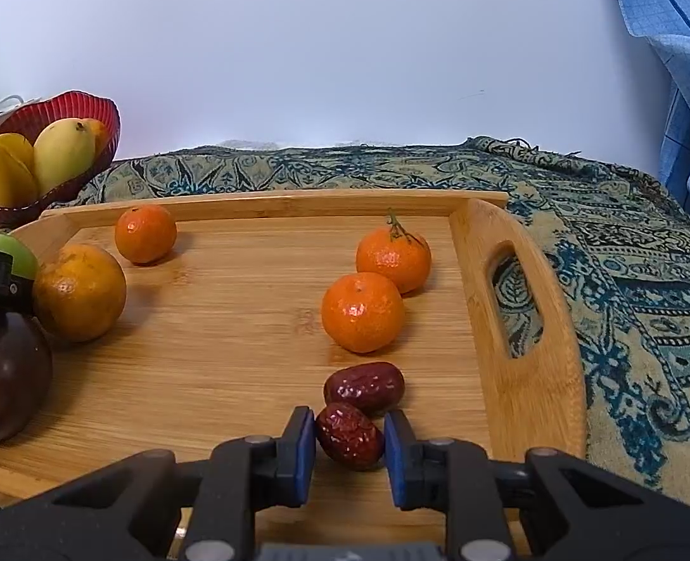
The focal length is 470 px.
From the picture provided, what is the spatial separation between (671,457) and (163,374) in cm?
23.3

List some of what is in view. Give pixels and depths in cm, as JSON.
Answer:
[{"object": "red date", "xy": [350, 436], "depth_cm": 15.4}, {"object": "tray", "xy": [293, 198], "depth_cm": 32.8}]

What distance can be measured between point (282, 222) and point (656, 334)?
251 mm

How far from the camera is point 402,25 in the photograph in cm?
56.2

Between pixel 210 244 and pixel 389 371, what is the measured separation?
180 millimetres

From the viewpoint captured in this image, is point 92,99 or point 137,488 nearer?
point 137,488

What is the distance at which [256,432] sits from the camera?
0.585ft

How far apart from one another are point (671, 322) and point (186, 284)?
29.1 centimetres

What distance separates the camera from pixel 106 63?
2.000 feet

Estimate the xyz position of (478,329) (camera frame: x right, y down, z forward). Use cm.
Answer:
(6.4, 2.3, 21.8)

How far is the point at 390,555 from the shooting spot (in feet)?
0.18

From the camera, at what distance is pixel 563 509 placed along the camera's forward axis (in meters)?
0.06

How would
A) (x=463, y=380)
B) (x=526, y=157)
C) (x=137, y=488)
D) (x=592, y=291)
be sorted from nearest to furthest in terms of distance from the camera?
1. (x=137, y=488)
2. (x=463, y=380)
3. (x=592, y=291)
4. (x=526, y=157)

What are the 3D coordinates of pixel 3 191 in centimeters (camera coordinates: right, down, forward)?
(-36.7, -10.1, 40.5)

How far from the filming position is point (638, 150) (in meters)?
0.61

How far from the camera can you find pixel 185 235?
1.058 ft

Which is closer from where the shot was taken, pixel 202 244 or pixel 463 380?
pixel 463 380

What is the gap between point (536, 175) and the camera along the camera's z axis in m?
0.45
